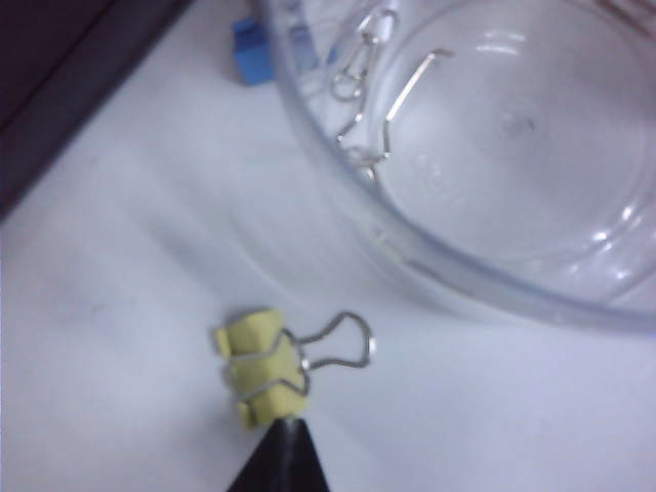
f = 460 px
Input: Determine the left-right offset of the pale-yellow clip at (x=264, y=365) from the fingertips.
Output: 0.9 cm left
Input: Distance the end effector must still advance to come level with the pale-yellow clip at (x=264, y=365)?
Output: 2.4 cm
